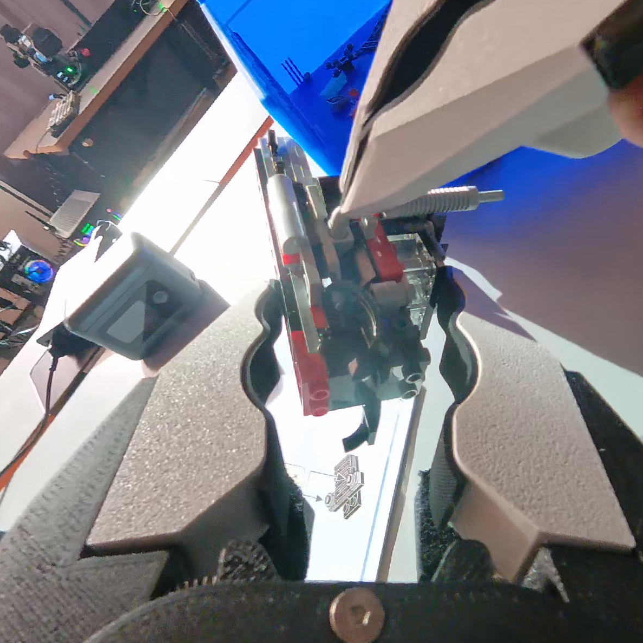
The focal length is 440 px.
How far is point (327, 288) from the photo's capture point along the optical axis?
0.116m

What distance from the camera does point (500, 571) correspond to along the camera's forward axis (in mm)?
65

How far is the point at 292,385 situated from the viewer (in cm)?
23.5

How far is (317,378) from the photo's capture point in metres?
0.105

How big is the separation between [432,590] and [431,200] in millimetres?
99

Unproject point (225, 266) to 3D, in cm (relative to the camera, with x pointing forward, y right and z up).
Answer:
(34.1, -7.1, 4.2)

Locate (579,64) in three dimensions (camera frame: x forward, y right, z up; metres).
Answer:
(0.066, 0.041, 0.041)

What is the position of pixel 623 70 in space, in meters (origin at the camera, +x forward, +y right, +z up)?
(0.065, 0.048, 0.040)

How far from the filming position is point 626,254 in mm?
161

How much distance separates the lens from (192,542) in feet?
0.213

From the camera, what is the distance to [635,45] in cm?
6.1

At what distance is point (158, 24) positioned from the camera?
1.740 metres

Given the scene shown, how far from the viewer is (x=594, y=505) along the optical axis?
0.206 feet
